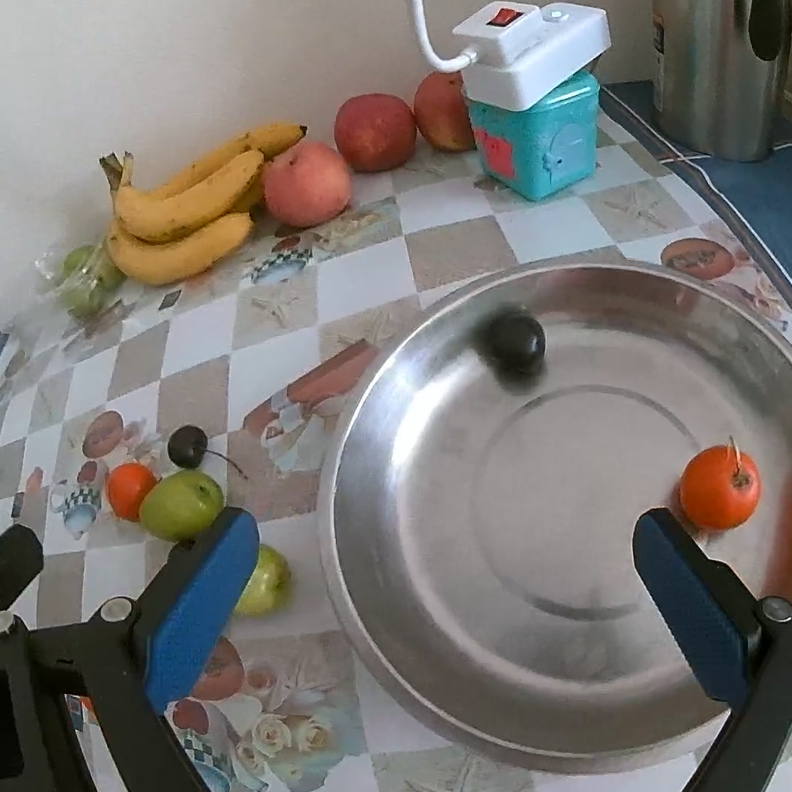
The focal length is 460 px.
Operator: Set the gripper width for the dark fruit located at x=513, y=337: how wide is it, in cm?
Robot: 3.1 cm or so.
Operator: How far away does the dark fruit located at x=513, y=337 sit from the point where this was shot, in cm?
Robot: The depth is 22.8 cm.
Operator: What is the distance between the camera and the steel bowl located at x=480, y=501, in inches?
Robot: 8.2 in from the camera.
